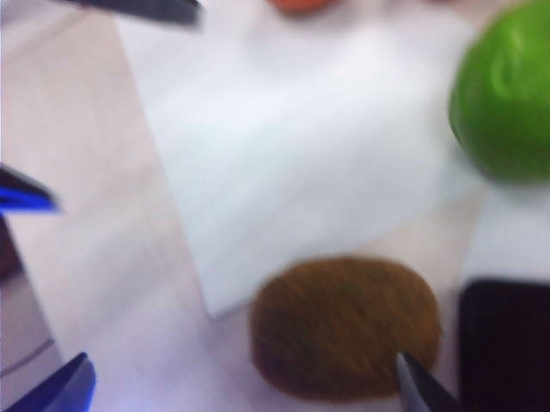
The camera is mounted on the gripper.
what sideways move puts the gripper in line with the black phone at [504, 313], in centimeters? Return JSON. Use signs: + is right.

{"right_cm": 9.6}

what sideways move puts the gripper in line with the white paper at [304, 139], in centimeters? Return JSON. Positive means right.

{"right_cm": 2.0}

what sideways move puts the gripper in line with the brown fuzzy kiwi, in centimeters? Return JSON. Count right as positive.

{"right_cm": 2.5}

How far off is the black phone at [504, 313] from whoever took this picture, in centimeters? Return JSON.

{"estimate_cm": 15.4}

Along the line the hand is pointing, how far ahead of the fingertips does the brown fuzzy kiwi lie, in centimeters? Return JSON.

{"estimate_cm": 2.6}

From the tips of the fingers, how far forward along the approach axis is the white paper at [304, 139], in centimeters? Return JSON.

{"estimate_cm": 15.6}

